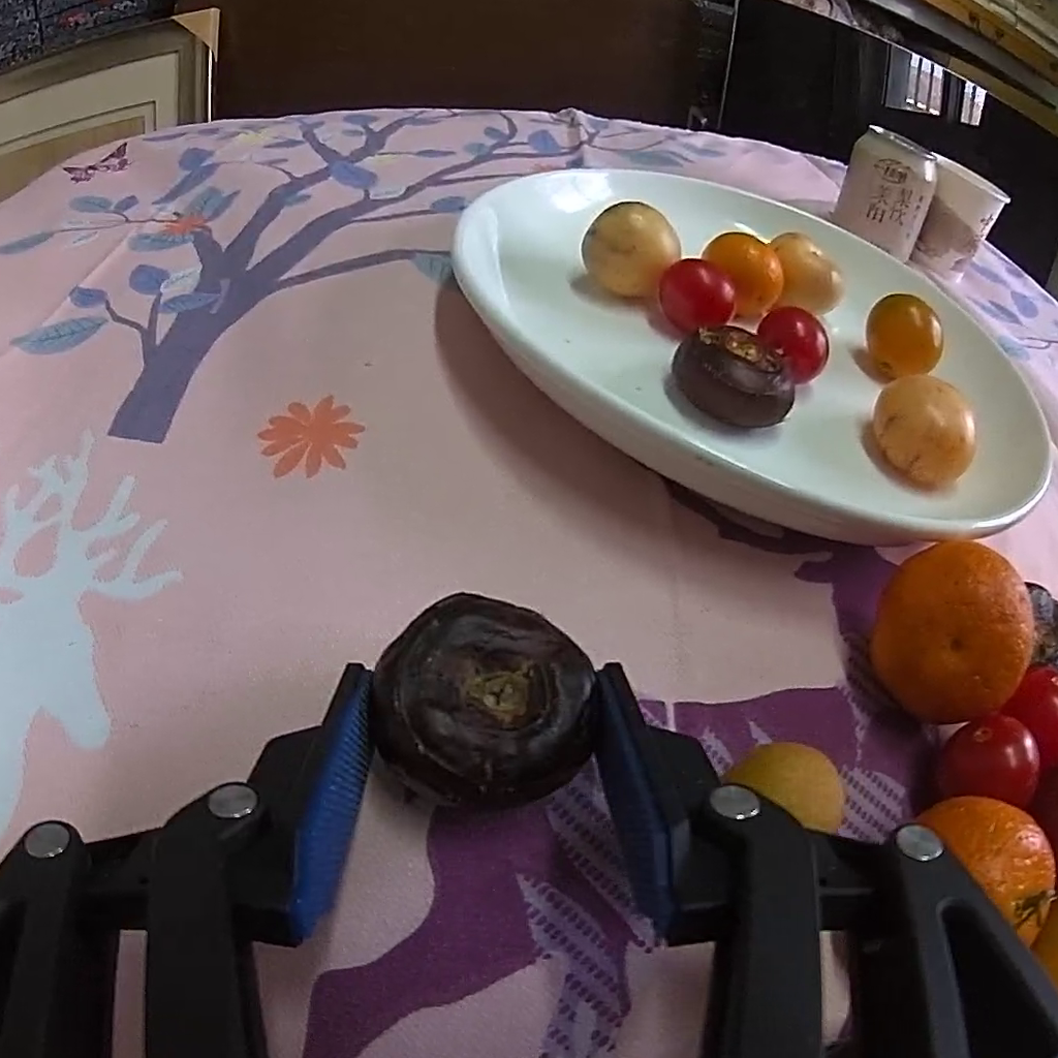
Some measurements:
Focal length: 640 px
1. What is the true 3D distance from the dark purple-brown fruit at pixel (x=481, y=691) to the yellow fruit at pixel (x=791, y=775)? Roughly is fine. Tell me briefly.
About 6 cm, straight-line.
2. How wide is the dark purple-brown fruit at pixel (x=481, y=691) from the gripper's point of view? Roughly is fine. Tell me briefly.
Just about 4 cm.
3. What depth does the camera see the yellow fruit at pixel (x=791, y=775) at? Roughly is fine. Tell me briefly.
The camera is 11 cm from the yellow fruit at pixel (x=791, y=775).
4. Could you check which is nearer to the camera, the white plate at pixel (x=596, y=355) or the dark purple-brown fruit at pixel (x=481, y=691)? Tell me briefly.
The dark purple-brown fruit sits closer.
